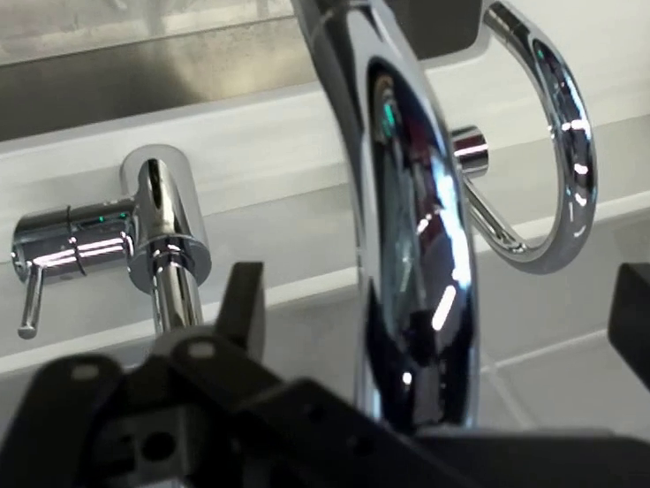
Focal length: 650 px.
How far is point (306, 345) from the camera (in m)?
0.441
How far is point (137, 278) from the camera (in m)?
0.415
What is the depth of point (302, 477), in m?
0.084
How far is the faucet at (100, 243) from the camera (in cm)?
40.5
